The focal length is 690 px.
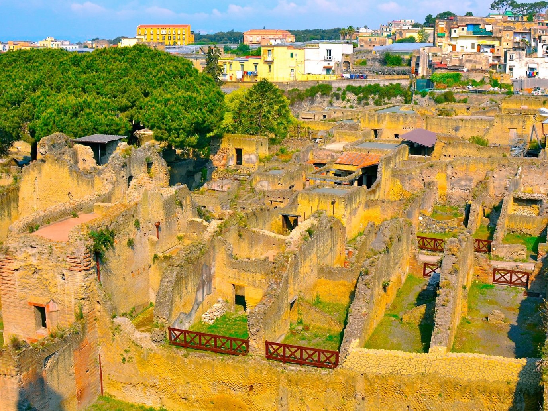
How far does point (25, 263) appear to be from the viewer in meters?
16.5

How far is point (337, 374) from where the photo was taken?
1369 centimetres

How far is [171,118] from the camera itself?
112 feet

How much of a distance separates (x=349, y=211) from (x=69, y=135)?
14.6 m

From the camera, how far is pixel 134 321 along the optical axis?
18185 mm

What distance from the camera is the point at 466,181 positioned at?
30132 millimetres

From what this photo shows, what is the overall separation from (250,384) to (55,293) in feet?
16.9

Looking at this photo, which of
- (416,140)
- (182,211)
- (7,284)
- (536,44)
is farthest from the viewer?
(536,44)

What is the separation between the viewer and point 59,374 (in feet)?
49.0

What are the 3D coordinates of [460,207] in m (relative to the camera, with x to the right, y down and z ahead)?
(8.17, 0.10, 30.04)

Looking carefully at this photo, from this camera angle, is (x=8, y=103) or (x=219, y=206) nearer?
(x=219, y=206)

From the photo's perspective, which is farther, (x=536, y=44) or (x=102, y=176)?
(x=536, y=44)

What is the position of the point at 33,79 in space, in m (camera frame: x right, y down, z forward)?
(-12.59, -6.62, 36.86)

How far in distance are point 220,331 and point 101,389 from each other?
131 inches

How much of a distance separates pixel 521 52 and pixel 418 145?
30.7 meters

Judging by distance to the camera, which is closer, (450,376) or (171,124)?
(450,376)

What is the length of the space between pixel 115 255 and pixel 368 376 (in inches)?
289

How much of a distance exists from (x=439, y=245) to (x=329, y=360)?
10.4 m

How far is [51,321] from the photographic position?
16.5 metres

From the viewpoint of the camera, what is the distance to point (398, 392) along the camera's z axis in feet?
43.7

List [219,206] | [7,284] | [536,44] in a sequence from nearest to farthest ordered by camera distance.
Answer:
[7,284] → [219,206] → [536,44]

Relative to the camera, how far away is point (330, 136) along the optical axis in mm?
38176

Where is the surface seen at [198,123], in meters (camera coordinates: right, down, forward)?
(-3.80, -4.11, 35.01)
